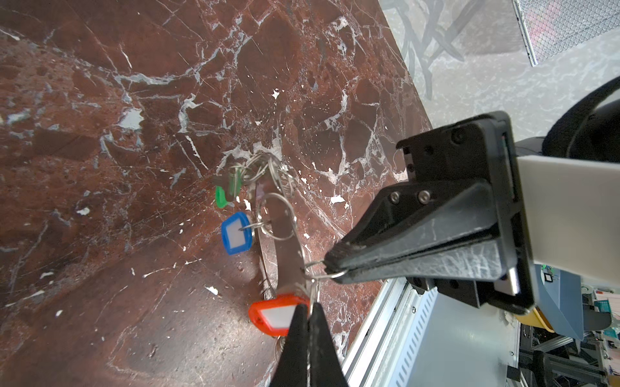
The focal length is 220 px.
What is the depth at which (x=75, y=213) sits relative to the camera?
15.9 centimetres

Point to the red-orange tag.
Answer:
[273,315]

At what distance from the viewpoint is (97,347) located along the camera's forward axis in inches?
6.07

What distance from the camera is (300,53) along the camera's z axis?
32.4cm

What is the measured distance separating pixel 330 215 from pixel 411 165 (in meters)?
0.163

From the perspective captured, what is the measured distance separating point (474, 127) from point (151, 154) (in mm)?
237

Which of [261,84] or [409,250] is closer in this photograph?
[409,250]

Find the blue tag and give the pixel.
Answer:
(236, 233)

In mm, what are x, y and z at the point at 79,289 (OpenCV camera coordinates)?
(-162, 64, 154)

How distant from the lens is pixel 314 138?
311 millimetres

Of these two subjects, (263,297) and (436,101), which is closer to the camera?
(263,297)

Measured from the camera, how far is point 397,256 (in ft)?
0.331

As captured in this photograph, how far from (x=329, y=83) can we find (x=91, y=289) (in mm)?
357

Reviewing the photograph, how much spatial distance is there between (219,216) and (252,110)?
123mm

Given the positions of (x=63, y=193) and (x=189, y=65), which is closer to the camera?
(x=63, y=193)

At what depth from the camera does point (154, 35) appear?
0.210m

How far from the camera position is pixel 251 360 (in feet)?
0.696

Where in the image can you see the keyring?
(283, 241)

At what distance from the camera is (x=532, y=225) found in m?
0.117

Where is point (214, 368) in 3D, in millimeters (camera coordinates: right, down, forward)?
(-84, 147, 193)
